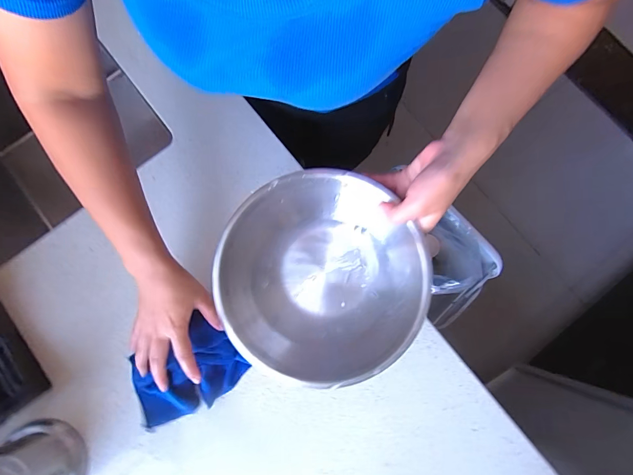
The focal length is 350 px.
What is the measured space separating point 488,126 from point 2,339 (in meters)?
0.650

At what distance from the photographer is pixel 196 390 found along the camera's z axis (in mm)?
460

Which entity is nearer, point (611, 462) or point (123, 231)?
point (123, 231)

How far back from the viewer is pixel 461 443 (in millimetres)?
461

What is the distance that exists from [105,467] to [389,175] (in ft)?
1.708

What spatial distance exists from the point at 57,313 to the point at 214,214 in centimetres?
25.7

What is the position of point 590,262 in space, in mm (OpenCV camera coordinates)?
(995, 92, 1268)

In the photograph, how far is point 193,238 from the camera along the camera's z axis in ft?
1.688

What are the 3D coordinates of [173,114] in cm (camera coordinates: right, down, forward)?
(-22.3, -19.2, 54.5)

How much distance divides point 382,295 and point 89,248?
0.426 meters

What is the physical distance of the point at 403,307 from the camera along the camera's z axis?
0.378 meters

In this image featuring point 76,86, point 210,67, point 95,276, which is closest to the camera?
point 210,67

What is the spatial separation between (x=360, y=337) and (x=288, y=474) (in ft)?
0.739

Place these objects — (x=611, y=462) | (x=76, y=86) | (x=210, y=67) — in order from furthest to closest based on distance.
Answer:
(x=611, y=462) → (x=76, y=86) → (x=210, y=67)

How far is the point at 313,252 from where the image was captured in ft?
1.389

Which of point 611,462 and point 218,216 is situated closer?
point 218,216

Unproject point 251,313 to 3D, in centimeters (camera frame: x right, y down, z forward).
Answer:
(-7.4, 8.7, 39.8)

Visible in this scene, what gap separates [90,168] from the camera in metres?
0.345

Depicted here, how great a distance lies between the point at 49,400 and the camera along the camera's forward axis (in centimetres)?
47.1

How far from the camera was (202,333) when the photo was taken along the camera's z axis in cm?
44.5

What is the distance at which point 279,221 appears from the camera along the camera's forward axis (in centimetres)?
40.5

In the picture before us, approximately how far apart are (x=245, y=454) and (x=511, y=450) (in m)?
0.351

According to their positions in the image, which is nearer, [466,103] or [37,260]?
[466,103]
